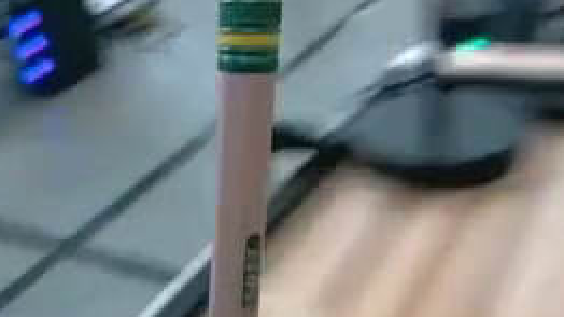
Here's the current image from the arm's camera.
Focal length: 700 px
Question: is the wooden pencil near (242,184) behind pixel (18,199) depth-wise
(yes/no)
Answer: no

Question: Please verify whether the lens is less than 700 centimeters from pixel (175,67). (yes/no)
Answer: yes

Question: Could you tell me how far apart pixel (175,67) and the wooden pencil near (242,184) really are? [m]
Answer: 3.917 meters

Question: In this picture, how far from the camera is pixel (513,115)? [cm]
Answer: 68.3 centimeters

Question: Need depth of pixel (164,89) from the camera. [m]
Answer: 3.639 meters

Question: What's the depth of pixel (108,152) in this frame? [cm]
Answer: 303.2 centimeters

